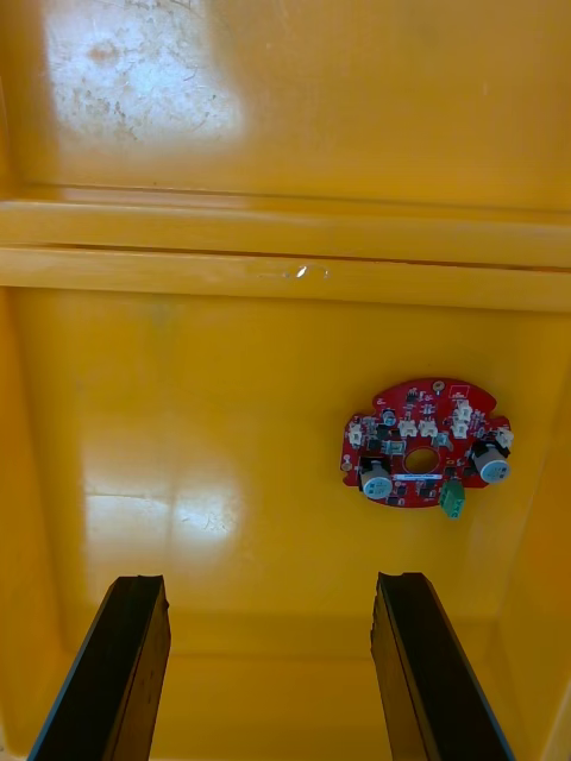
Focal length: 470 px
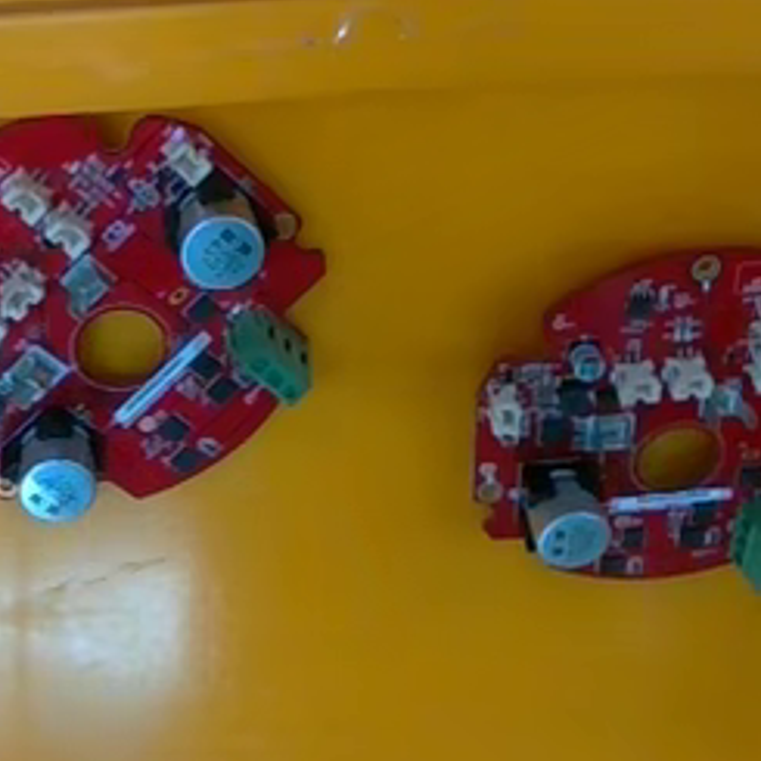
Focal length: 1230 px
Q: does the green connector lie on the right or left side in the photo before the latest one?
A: right
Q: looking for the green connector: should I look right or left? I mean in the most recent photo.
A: left
